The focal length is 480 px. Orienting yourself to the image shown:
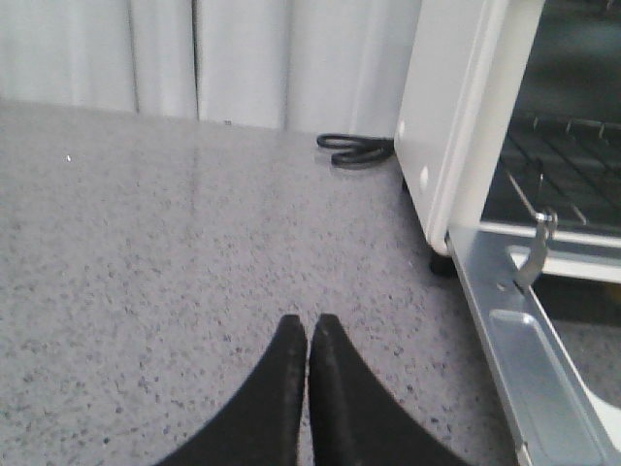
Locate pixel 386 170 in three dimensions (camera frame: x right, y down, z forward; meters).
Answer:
(0.076, -0.043, 0.478)

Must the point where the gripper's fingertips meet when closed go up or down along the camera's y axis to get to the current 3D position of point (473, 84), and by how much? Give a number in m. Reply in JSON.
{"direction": "up", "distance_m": 0.095}

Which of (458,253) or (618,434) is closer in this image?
(618,434)

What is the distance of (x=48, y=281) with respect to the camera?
26.4 centimetres

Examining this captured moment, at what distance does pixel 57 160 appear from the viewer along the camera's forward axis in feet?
1.387

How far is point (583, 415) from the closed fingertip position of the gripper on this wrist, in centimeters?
10.6

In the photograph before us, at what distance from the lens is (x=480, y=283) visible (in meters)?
0.225

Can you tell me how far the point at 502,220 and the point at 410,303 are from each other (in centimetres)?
7.4

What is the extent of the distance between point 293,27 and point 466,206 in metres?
0.367

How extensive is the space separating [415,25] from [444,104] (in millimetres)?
293

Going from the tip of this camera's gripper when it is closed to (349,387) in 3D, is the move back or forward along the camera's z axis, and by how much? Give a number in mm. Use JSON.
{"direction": "back", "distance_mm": 36}

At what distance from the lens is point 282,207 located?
0.378 metres

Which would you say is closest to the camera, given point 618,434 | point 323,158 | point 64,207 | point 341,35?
point 618,434

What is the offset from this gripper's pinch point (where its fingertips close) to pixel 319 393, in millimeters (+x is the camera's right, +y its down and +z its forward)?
(2, -1, -30)

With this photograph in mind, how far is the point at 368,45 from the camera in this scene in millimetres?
536

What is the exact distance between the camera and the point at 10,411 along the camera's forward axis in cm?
18.7

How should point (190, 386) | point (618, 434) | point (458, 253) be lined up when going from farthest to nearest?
1. point (458, 253)
2. point (190, 386)
3. point (618, 434)

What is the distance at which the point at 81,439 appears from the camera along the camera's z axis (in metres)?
0.178

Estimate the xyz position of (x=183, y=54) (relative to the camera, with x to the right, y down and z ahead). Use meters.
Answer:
(-0.146, -0.182, 0.551)

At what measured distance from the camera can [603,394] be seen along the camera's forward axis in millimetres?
221

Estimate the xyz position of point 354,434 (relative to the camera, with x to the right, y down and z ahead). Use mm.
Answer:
(6, 31, 67)

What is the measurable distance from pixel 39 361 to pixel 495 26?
0.252m

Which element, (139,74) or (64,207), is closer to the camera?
(64,207)

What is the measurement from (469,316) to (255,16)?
41.1cm

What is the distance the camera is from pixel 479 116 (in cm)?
24.3

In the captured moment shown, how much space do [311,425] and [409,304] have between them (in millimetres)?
181

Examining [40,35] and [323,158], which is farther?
[40,35]
